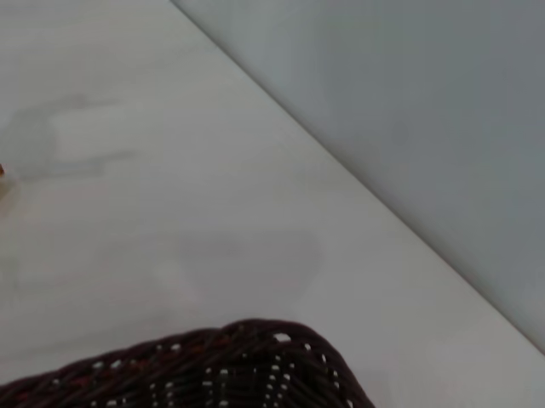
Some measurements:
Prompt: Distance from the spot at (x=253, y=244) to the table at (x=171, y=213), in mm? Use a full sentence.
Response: Measured in 3D, the distance from the table at (x=171, y=213) to the spot at (x=253, y=244) is 73 mm.

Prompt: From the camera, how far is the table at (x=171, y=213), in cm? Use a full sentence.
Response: Along the camera's viewing axis, the table at (x=171, y=213) is 42.4 cm out.

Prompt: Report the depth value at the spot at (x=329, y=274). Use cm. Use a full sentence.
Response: Looking through the camera, the spot at (x=329, y=274) is about 40.0 cm away.

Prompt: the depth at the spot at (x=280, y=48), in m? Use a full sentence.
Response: From the lens, the spot at (x=280, y=48) is about 0.494 m away.

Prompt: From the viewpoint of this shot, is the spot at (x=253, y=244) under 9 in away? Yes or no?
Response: no

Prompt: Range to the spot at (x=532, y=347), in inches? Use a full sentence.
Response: The spot at (x=532, y=347) lies at roughly 14.8 in from the camera.

